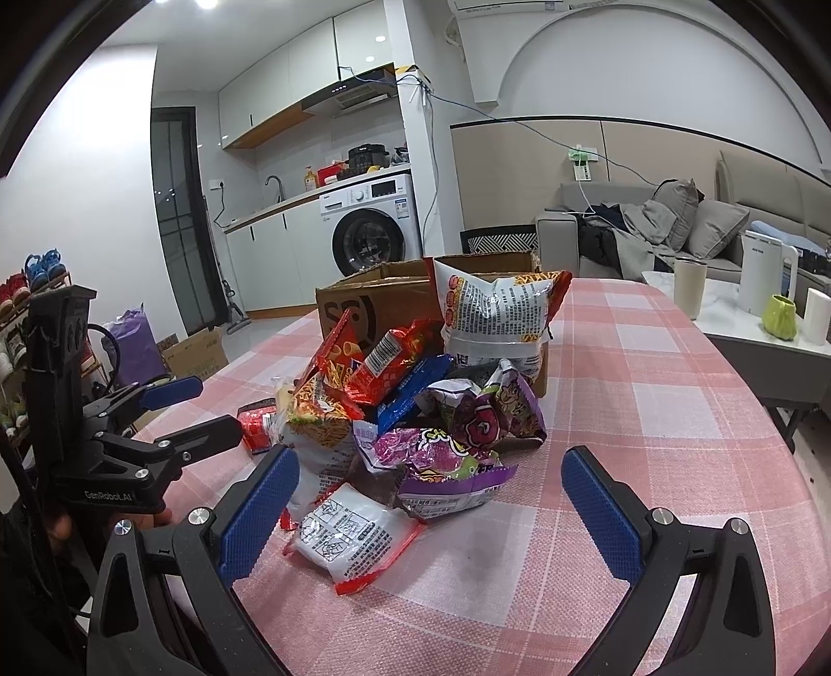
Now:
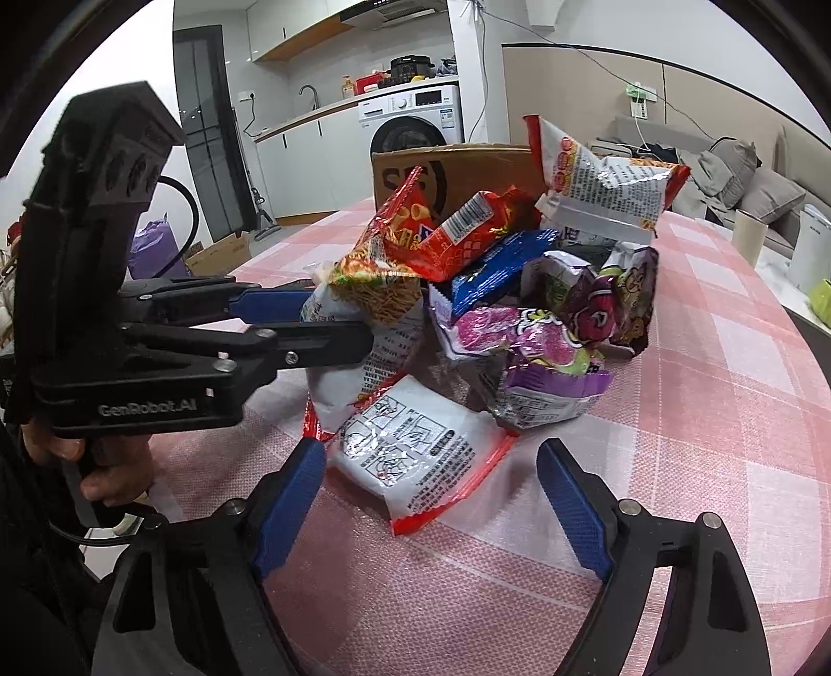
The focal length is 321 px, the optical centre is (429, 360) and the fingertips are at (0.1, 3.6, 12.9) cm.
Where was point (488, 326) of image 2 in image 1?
[398, 445]
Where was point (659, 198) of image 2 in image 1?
[539, 312]
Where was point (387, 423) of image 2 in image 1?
[330, 518]
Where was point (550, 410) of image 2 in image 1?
[443, 504]
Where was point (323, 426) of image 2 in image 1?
[293, 519]
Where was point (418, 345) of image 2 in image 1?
[356, 459]
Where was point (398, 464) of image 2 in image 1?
[336, 546]
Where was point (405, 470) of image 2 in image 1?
[341, 550]
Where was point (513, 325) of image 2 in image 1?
[415, 444]
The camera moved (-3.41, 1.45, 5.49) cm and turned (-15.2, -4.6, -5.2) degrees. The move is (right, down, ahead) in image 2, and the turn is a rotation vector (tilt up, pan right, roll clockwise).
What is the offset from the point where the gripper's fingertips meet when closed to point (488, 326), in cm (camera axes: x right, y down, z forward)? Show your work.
Match in image 1: (398, 445)
Lens distortion: small
With the camera's turn undone = (398, 445) rotated by (15.2, 4.6, 5.2) degrees = (421, 356)
Parallax in x = 421 - 488 = -67 px
Pixels from centre = 421 - 429 = -8 px
Depth = (focal length * move right - pixels from centre * move ahead) / parallax = (321 * (-3.41) - (-8) * 5.49) / (-67) = (-1094.61 - (-43.92)) / (-67) = -1050.69 / (-67) = 15.7 cm
Right of the camera = (x - centre x) * depth / focal length = (488 - 429) * 15.7 / 321 = 2.9 cm
Down from the camera = (y - centre y) * depth / focal length = (326 - 360) * 15.7 / 321 = -1.7 cm
Offset = (right, down, depth) - fingertips = (2.9, -1.7, 15.7) - (0.1, 3.6, 12.9) = (2.8, -5.3, 2.8) cm
If I closed now, would that point be between the fingertips? no
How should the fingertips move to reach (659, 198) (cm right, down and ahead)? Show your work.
Match in image 1: (539, 312)
Lens distortion: too large to triangulate
Depth ~ 13.1 cm
Right of the camera ~ 13.3 cm
Down from the camera ~ -9.4 cm
Offset = (right, down, depth) - fingertips = (13.3, -9.4, 13.1) - (0.1, 3.6, 12.9) = (13.2, -13.0, 0.2) cm
If I closed now, would that point be between the fingertips? no
